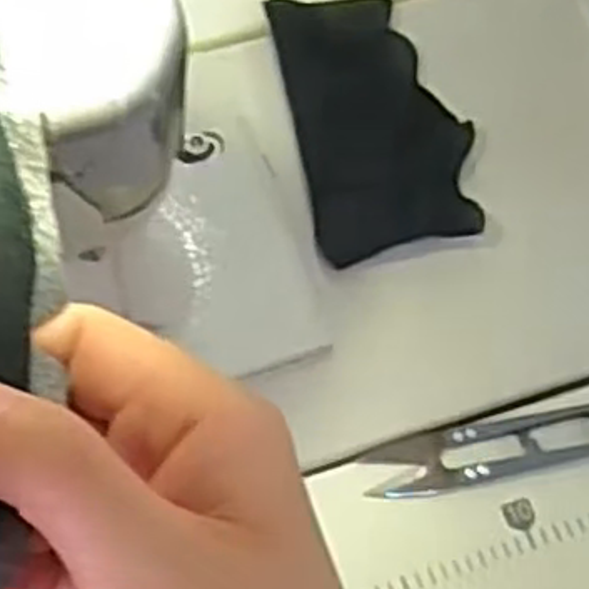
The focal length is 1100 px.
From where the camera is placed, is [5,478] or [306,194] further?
[306,194]

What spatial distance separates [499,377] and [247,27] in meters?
0.176

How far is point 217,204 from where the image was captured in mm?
430

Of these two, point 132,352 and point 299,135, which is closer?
point 132,352

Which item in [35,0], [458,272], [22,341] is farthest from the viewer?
[458,272]

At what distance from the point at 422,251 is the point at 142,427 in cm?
23.2

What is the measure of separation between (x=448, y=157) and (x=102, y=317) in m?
0.237

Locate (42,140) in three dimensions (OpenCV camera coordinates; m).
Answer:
(-0.056, -0.034, 0.243)

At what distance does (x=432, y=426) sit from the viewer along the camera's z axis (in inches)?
16.52

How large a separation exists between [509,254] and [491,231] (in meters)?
0.012

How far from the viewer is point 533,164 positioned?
1.480ft

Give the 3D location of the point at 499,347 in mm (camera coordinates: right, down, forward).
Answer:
(81, 21, 437)

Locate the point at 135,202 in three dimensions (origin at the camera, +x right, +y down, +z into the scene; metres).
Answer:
(-0.043, -0.025, 0.300)

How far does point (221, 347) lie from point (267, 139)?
0.294 ft

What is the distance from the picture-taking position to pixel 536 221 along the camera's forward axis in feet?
1.463

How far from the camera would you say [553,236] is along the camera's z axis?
17.62 inches

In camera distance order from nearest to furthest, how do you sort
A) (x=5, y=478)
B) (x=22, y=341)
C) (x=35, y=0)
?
(x=5, y=478) < (x=22, y=341) < (x=35, y=0)

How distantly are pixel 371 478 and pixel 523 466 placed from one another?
0.057 m

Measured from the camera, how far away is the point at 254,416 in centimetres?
22.7

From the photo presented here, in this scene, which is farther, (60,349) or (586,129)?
(586,129)

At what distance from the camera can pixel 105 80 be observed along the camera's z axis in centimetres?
25.0

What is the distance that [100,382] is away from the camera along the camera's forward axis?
0.748 feet

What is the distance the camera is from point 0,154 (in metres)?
0.237
